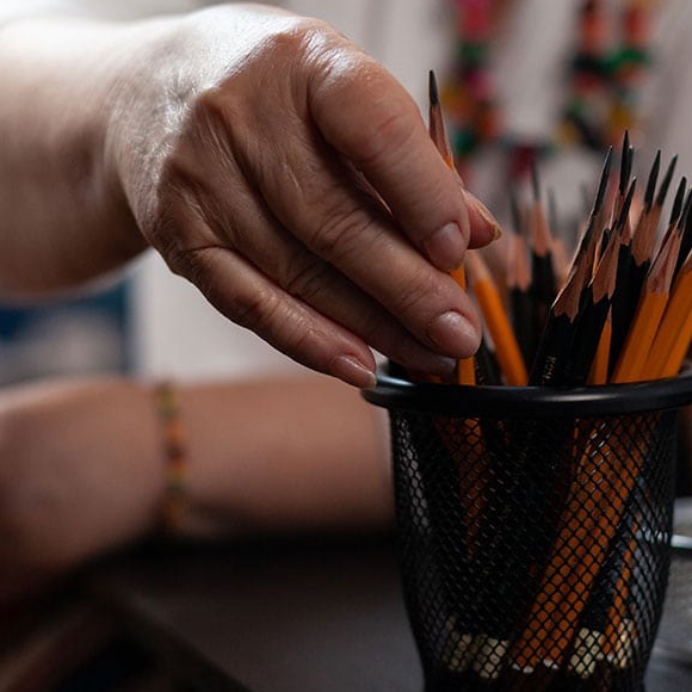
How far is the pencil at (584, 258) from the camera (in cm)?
40.9
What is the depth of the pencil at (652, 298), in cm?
41.6
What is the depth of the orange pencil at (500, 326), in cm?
44.8
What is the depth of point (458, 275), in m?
0.41
